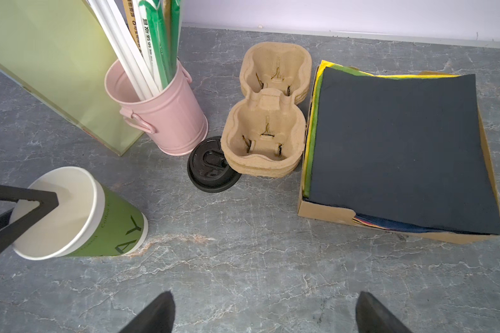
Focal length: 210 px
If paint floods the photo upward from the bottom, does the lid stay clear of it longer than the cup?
yes
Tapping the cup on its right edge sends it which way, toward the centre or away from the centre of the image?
away from the centre
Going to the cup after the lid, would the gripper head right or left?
left
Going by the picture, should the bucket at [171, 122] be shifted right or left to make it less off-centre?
right
